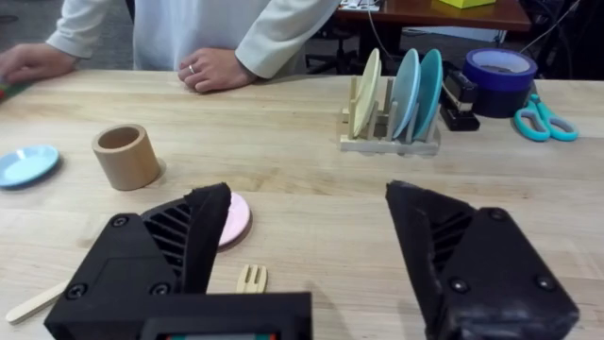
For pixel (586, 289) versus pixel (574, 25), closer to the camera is pixel (586, 289).
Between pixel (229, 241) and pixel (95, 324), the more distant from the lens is pixel (229, 241).
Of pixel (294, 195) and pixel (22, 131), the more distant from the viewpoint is pixel (22, 131).
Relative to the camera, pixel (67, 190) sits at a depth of 41.4 cm.
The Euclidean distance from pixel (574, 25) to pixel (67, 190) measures 244.2 cm.
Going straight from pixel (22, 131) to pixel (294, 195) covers 43.3 cm.
